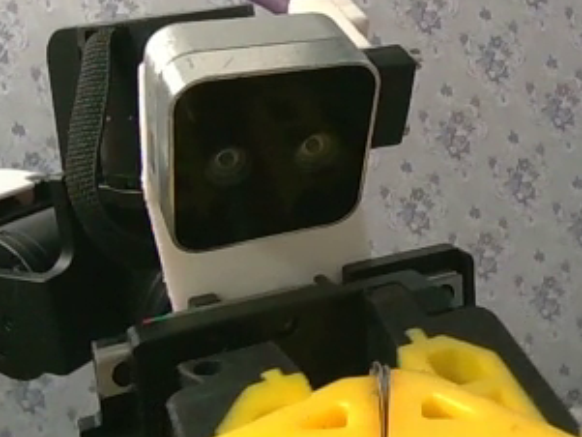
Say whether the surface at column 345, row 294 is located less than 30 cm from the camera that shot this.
yep
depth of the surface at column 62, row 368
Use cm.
26.7 cm
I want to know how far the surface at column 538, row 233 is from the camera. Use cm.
77.9 cm
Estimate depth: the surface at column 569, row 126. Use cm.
76.0 cm
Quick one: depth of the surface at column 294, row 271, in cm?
17.9 cm
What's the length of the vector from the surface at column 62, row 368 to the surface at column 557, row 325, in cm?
64.5 cm
